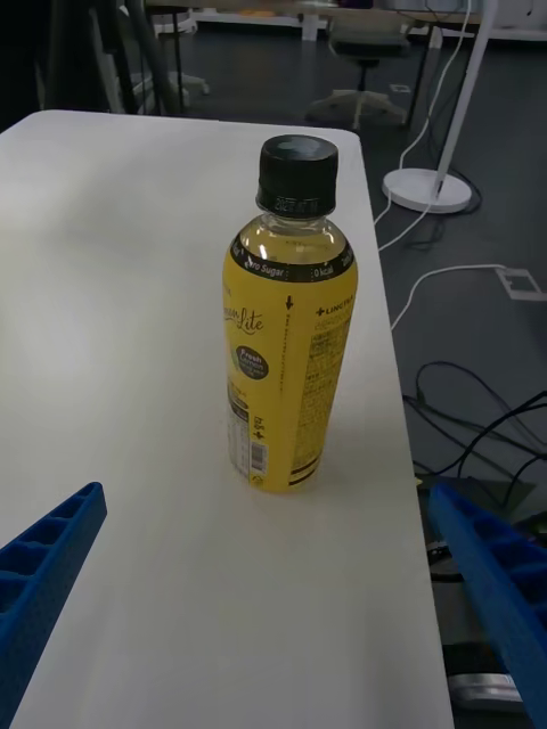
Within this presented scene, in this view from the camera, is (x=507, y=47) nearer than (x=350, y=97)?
No

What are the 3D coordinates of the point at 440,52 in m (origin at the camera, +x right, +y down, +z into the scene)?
(1.590, -2.964, 4.187)

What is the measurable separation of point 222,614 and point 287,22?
6.079 m

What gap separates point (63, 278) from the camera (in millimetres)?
456

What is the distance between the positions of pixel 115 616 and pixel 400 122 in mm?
3583

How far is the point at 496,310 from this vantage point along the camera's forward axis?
165.4 cm

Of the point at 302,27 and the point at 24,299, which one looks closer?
the point at 24,299

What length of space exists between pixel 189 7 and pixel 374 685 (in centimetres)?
273.3

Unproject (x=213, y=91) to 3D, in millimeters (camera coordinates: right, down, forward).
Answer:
(-466, -2209, 3567)

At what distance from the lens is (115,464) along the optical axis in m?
0.305

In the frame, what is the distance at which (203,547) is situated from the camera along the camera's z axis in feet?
0.875

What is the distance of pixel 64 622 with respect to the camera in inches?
9.28

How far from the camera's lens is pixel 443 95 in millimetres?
3461

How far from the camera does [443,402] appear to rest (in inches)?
52.35

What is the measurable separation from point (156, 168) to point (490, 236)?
6.055 feet

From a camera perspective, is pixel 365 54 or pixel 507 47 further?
pixel 507 47

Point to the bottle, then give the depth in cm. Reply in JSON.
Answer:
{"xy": [285, 343], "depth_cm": 19.7}

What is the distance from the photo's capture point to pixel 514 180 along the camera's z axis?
2492 millimetres
